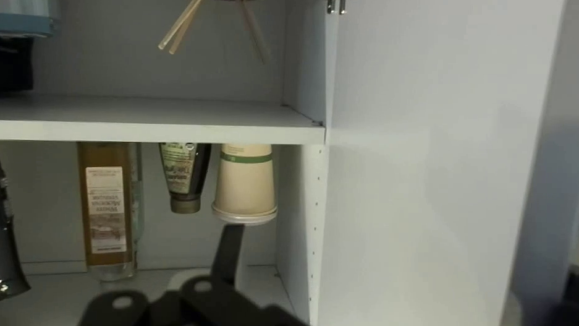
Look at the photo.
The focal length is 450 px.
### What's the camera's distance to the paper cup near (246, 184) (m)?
about 0.575 metres

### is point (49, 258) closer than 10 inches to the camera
no

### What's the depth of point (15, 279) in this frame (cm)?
about 52.3 centimetres

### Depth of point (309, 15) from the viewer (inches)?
about 22.4 inches

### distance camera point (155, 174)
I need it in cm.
about 70.5 centimetres

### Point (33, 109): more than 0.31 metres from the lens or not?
yes

